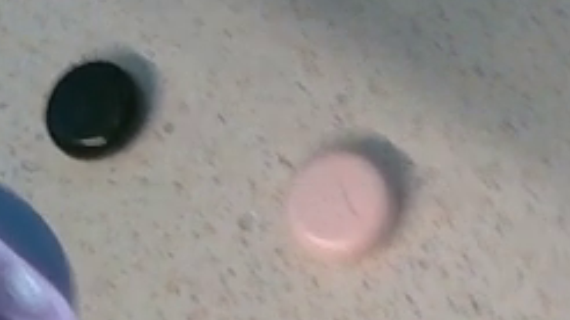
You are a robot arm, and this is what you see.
Q1. How wide is the black round case at (x=98, y=107), so I know how far to open the claw?
A1. about 0.046 m

Q2. What is the depth value of the closed pink round case at (x=341, y=202)?
A2. about 0.383 m

